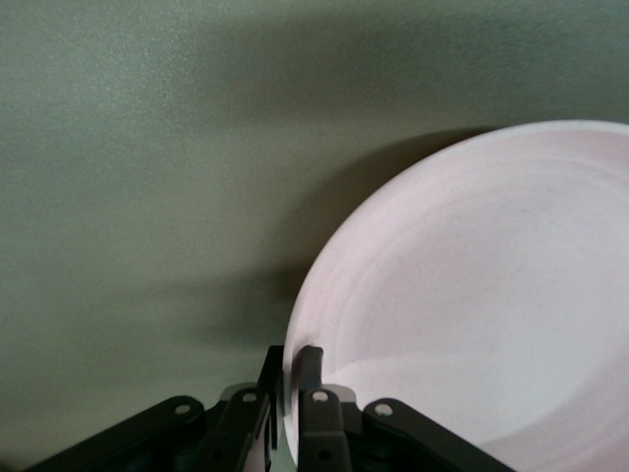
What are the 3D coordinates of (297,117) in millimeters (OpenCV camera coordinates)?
(-7, -43, 133)

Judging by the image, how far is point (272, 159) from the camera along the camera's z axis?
0.14 m

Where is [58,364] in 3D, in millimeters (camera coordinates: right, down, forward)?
(-118, 56, 171)

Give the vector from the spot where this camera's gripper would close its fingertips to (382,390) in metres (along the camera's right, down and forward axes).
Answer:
(0.040, 0.007, 0.009)

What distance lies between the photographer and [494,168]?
0.14m

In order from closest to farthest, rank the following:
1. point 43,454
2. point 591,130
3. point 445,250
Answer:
point 591,130 → point 445,250 → point 43,454

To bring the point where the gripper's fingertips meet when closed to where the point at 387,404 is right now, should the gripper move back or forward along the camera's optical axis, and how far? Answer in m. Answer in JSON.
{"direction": "back", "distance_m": 0.053}

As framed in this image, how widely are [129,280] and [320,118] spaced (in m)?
0.10

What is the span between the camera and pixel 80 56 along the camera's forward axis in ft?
0.40

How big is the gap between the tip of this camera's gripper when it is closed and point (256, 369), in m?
0.02

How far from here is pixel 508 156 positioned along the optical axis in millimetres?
132

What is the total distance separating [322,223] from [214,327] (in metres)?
0.07

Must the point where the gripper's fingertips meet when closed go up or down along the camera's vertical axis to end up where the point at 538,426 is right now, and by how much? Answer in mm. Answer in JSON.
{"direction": "down", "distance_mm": 27}

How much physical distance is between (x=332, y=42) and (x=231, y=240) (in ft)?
0.26

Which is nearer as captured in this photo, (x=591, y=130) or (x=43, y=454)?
(x=591, y=130)

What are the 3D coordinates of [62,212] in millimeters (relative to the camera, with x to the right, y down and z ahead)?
(-96, -10, 143)

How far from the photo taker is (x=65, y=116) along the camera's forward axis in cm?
12.9

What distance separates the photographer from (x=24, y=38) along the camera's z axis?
0.390 ft

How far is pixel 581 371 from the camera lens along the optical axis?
0.567ft

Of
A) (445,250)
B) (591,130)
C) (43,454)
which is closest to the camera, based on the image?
(591,130)

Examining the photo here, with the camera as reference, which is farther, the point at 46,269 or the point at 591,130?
the point at 46,269

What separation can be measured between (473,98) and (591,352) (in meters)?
0.13

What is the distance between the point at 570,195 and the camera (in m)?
0.14

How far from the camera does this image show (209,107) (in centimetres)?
13.0

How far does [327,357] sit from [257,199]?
0.240 ft

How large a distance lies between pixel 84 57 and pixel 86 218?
0.06m

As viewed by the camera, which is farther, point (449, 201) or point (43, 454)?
point (43, 454)
